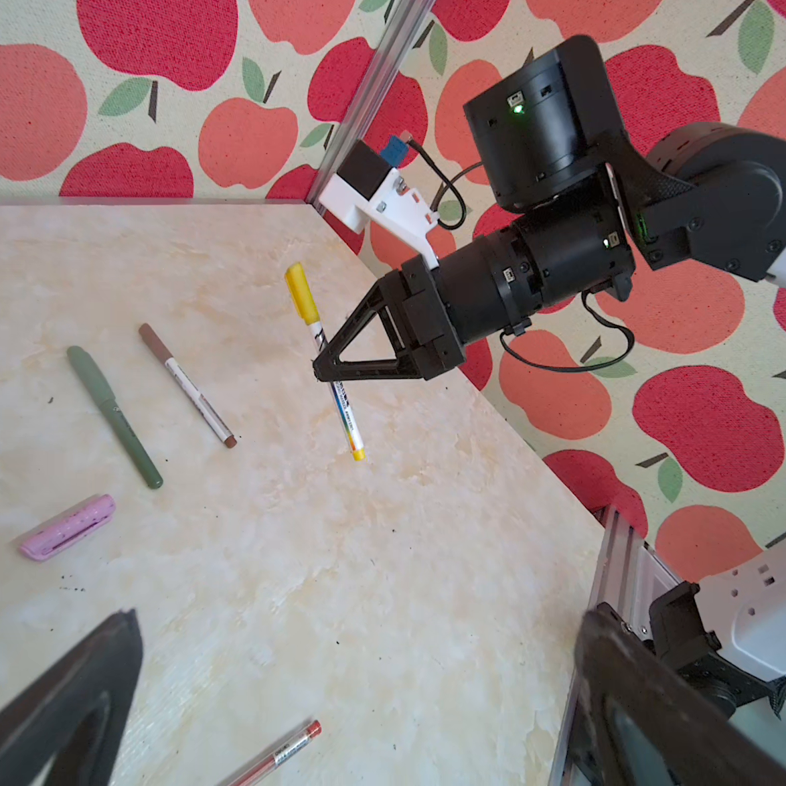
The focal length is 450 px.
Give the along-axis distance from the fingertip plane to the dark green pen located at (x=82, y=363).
285 mm
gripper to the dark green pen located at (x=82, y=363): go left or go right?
left
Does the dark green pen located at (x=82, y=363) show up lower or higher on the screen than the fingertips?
higher
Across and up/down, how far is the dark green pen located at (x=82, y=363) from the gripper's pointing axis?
226 mm left, 74 mm down
